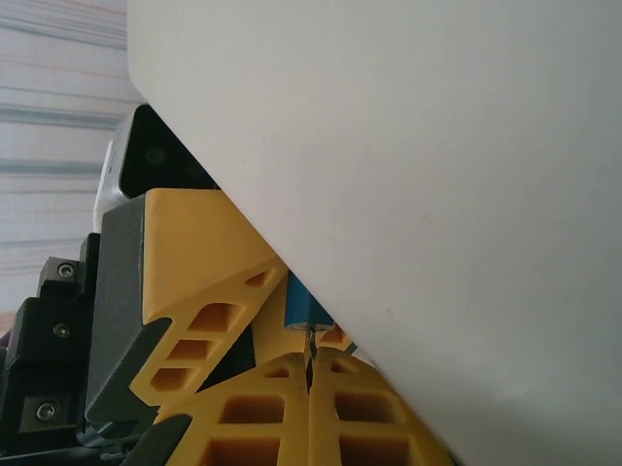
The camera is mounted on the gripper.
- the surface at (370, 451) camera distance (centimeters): 6.1
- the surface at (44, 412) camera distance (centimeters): 10.9
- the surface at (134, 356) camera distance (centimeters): 8.6
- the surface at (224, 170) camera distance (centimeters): 8.7
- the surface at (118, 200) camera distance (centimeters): 15.4
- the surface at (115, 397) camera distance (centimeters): 9.4
